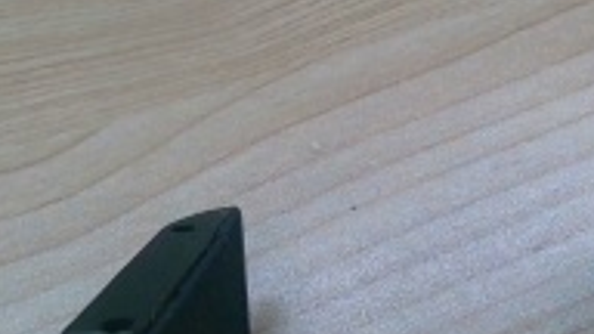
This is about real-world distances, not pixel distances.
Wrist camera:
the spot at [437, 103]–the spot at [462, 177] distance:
0.7 inches.
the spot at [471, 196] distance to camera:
4.6 inches.
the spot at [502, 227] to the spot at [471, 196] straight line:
0.3 inches.
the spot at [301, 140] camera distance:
5.0 inches.
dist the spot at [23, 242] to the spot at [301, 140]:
2.0 inches.
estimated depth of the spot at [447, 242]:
4.4 inches.
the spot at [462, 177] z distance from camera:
4.7 inches.
